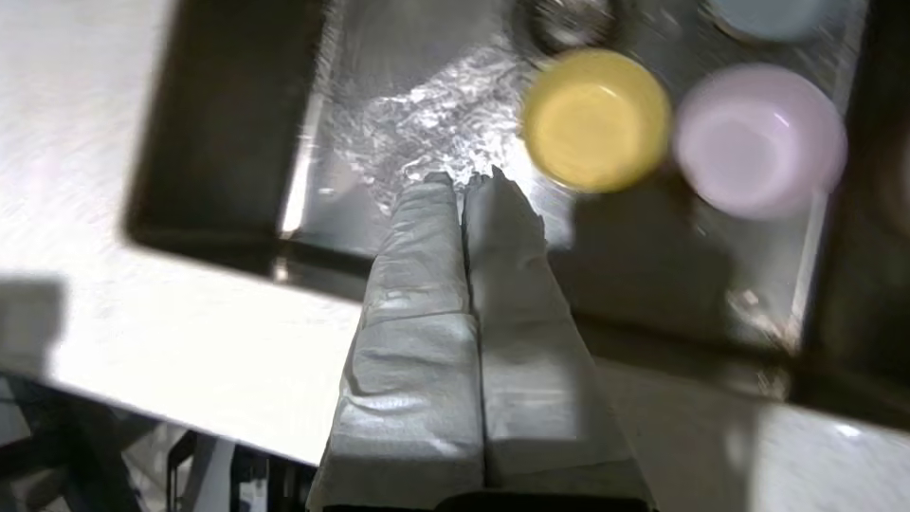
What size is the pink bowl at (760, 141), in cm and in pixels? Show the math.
True size ≈ 12.1 cm
Edges: (760, 64), (760, 218)
Size in the image = 218 - 64 = 154 px
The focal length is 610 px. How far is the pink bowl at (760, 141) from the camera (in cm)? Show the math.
Distance = focal length * true size / size in the image = 610 * 12.1 / 154 = 47.9 cm
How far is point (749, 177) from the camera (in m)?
0.500
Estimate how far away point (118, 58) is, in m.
0.402
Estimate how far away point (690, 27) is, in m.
0.525
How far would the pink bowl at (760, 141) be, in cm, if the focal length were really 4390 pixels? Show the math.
Distance = focal length * true size / size in the image = 4390 * 12.1 / 154 = 344.9 cm
